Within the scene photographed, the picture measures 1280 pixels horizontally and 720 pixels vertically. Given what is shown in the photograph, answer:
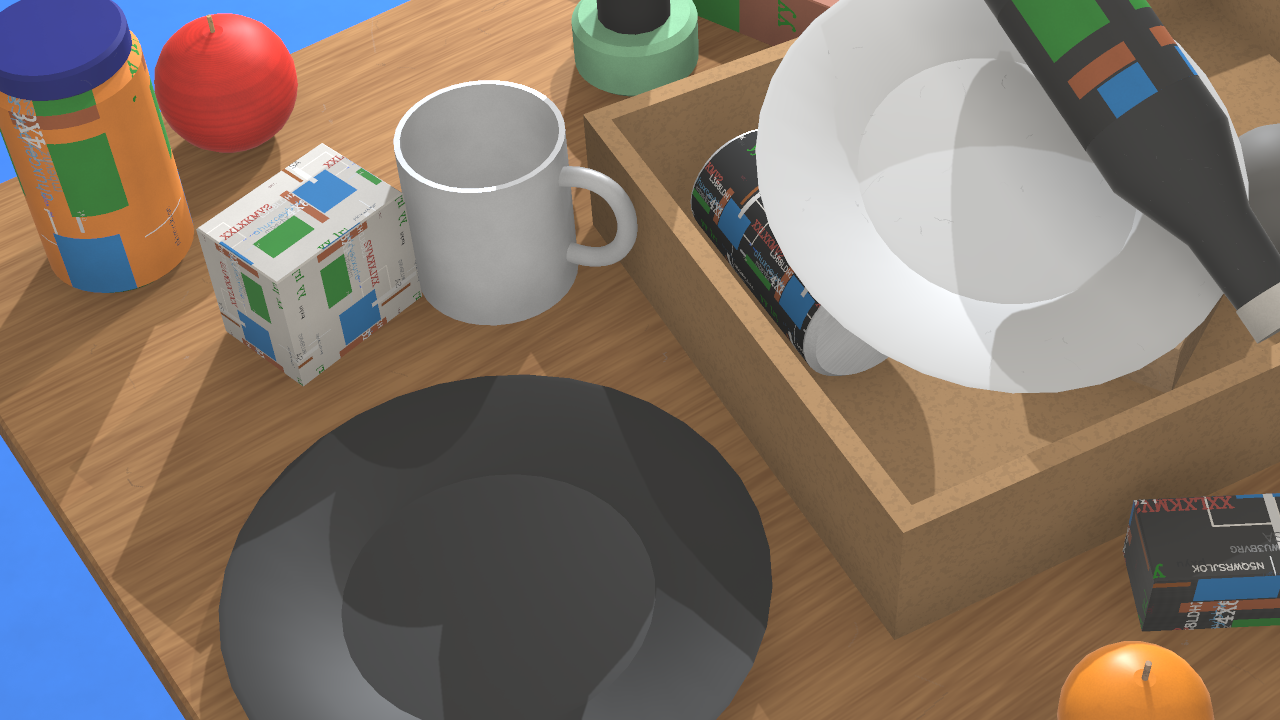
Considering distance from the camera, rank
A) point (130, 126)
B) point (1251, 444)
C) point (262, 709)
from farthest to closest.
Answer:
point (130, 126)
point (1251, 444)
point (262, 709)

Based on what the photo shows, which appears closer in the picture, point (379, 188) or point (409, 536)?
point (409, 536)

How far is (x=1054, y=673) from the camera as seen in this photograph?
82.4cm

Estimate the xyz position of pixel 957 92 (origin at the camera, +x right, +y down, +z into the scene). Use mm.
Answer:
(153, -129, 938)

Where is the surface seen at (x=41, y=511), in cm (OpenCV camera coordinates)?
(-58.3, 14.8, 190.0)

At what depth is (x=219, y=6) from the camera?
2446mm

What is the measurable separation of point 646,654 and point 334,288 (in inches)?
9.57

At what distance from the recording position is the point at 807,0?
1.080 meters

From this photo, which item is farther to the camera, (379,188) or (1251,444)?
(379,188)

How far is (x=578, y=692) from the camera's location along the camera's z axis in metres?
0.824

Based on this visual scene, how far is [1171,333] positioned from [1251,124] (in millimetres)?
226

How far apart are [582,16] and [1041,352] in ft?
1.175

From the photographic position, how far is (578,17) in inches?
42.98

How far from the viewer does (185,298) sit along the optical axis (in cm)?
100.4

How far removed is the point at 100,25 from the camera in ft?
3.044

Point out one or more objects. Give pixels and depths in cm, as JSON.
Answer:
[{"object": "box", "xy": [311, 262], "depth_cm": 91.6}, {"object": "mug", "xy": [503, 227], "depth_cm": 93.3}]

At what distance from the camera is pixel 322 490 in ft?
2.937

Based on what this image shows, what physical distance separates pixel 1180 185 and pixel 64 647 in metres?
1.247
